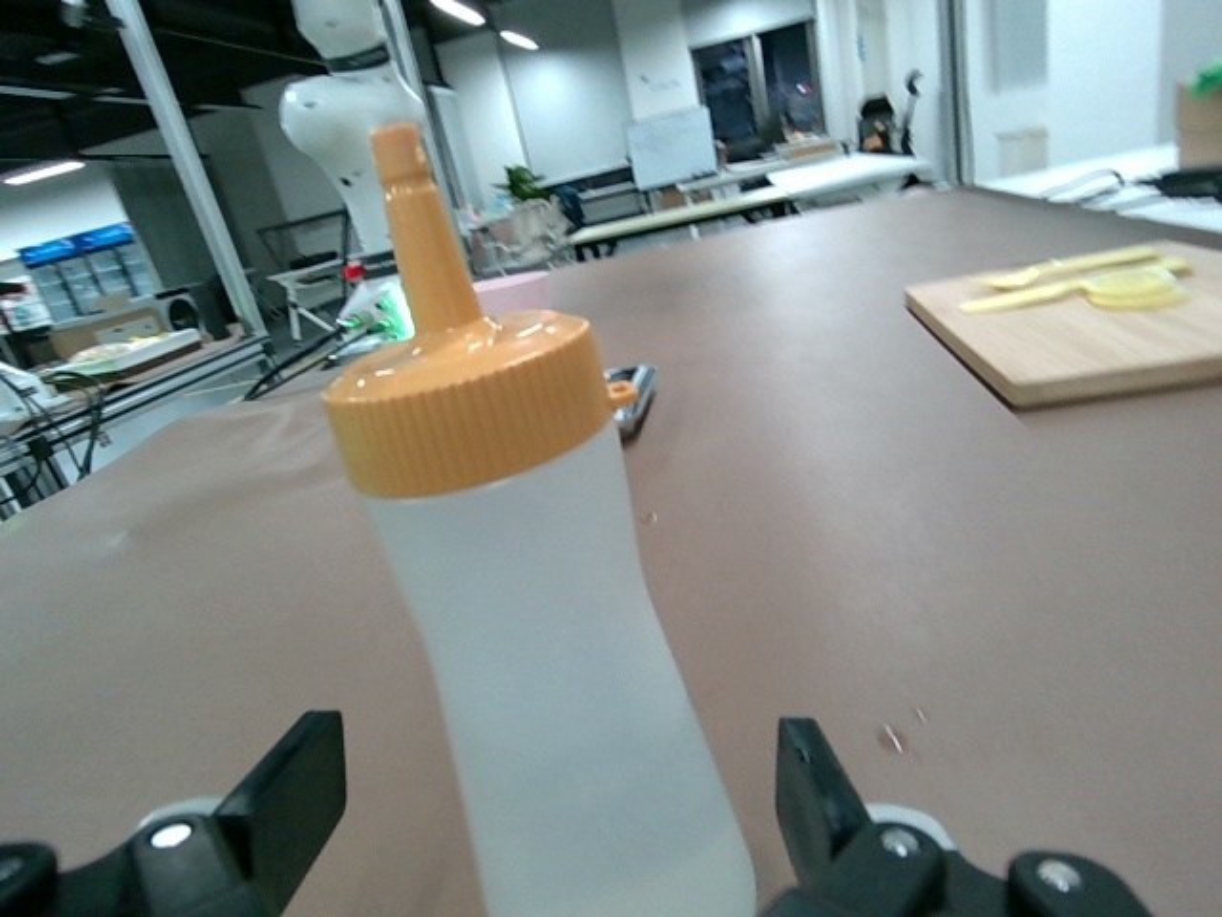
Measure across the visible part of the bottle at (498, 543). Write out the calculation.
Physical span ≈ 4.6 cm
Edge pixels: (396, 577), (627, 502)
Apparent span = √((627 - 396)² + (577 - 502)²) = 243 px
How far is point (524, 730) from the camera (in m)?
0.143
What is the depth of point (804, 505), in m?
0.392
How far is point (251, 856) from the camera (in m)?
0.113
